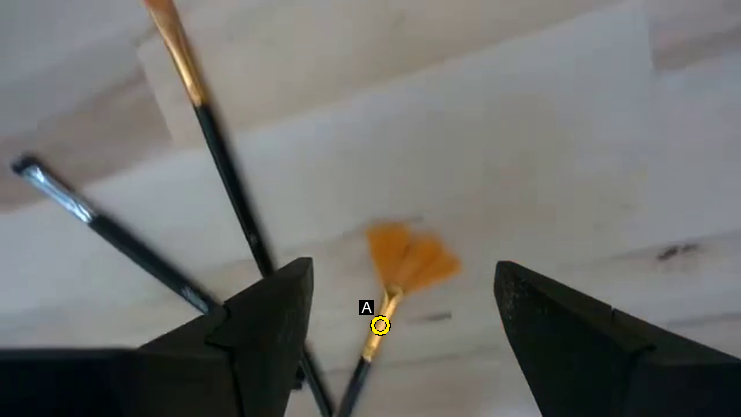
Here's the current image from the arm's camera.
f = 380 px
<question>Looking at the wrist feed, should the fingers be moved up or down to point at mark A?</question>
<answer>down</answer>
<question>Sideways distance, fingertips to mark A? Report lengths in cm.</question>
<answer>left by 0.7</answer>
